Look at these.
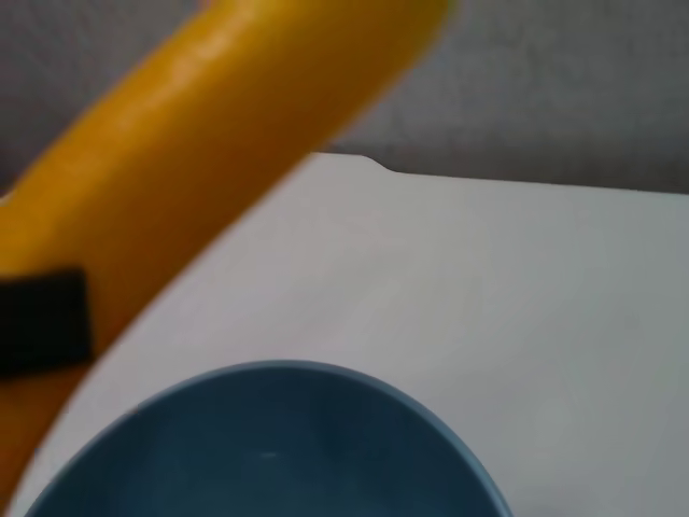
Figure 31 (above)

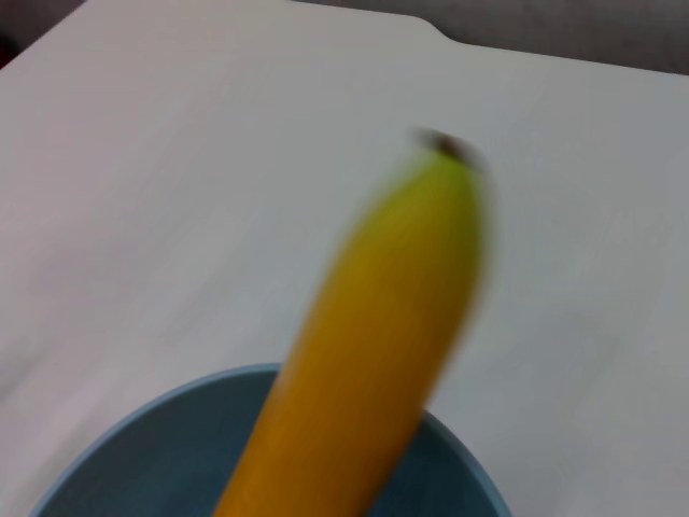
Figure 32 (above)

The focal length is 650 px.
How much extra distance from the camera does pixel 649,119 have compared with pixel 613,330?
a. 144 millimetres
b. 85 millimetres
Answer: b.
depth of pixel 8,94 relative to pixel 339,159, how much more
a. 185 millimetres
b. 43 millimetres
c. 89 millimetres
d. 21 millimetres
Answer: a.
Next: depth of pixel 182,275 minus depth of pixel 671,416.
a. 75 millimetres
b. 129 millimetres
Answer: b.
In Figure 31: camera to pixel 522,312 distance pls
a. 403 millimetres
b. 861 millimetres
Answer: a.
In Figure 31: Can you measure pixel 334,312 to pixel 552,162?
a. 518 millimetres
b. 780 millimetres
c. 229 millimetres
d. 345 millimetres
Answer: c.
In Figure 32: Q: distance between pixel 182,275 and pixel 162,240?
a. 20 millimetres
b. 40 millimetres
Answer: b.
